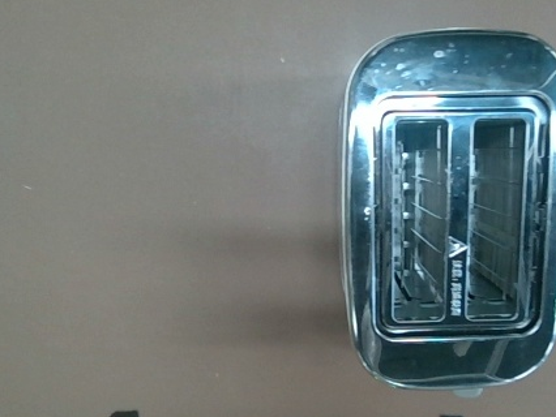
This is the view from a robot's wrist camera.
pixel 112,231 z distance from camera:
54.7 centimeters.
direct distance pixel 274,381–pixel 317,386:
4.8 centimeters.
pixel 317,386 depth (from camera):
54.8 centimeters.
